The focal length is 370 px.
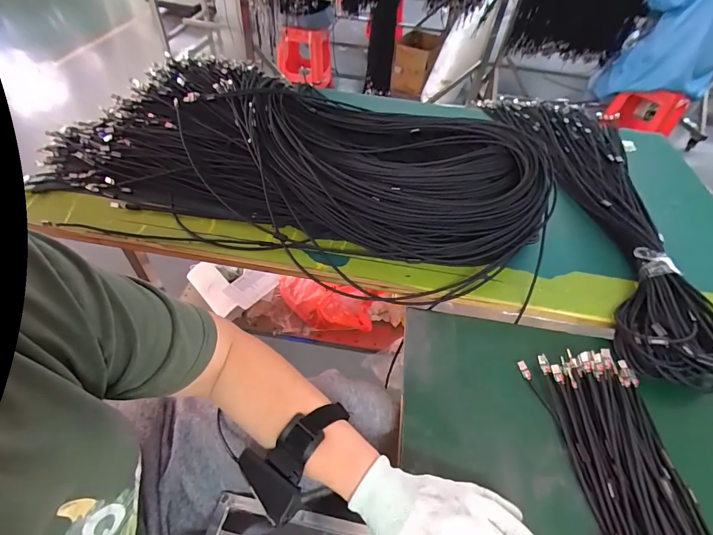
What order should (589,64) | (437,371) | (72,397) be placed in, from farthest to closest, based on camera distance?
(589,64), (437,371), (72,397)

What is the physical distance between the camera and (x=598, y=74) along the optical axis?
213.1 cm

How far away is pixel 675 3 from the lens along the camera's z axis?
1704mm

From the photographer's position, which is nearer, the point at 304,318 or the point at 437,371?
the point at 437,371

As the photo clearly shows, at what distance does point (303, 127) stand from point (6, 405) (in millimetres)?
531

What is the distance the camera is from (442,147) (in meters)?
0.556

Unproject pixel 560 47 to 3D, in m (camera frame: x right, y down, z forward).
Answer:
(1.171, -1.259, 2.099)

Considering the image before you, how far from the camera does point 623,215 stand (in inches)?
23.93

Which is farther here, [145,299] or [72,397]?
[145,299]

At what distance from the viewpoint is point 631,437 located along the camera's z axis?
39.9 cm

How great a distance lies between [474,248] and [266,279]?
0.519 m

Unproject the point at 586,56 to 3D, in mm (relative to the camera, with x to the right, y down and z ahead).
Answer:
(1327, -1215, 2113)

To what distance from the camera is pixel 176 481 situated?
0.399 m

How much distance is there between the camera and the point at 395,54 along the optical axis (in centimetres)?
234.4

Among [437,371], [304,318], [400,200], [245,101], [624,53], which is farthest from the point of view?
[624,53]

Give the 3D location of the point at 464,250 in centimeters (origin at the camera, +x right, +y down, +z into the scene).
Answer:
(15.3, -2.4, 52.0)

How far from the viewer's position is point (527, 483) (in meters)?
0.386

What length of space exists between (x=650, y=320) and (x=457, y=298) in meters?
0.243

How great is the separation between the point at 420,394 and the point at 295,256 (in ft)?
0.833

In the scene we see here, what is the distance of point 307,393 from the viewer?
37.1 centimetres

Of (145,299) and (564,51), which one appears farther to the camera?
(564,51)

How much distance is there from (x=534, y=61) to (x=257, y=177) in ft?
7.522

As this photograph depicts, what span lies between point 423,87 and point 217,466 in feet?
8.320
